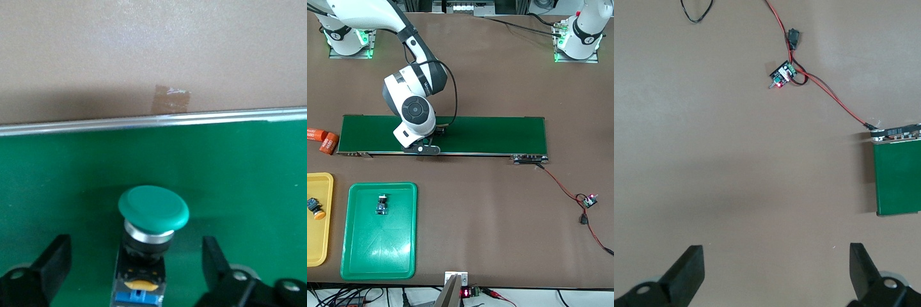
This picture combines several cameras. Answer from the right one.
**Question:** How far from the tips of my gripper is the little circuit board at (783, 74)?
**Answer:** Distance is 0.42 m.

